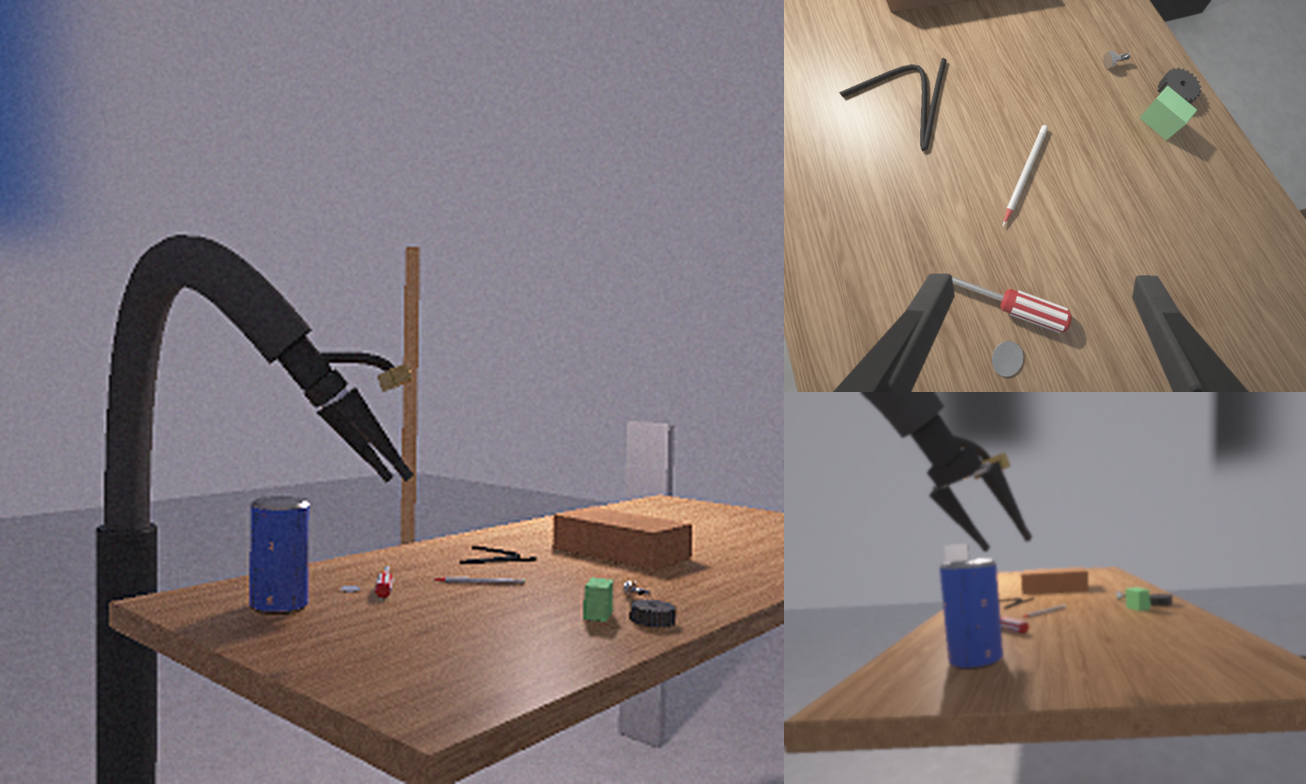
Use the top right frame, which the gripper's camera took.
[request] Vertical misalignment, gripper frame, to the screwdriver: how much and which way?
[reply] down by 8.7 centimeters
[request] Vertical misalignment, gripper frame, to the gear: how much and which way?
[reply] up by 8.6 centimeters
[request] Vertical misalignment, gripper frame, to the coin: how much and which way?
[reply] down by 12.8 centimeters
